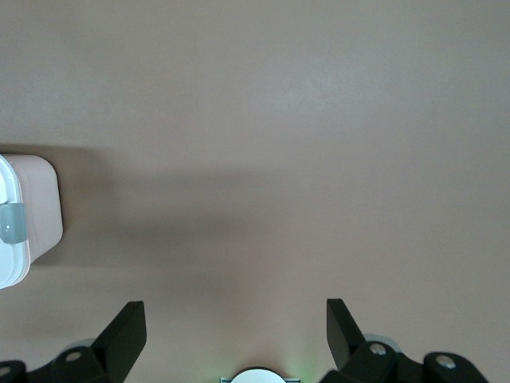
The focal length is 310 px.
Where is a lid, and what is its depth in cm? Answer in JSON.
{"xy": [14, 261], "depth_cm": 50.1}
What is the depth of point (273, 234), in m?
0.640
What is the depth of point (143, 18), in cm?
55.9
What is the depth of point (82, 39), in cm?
57.0
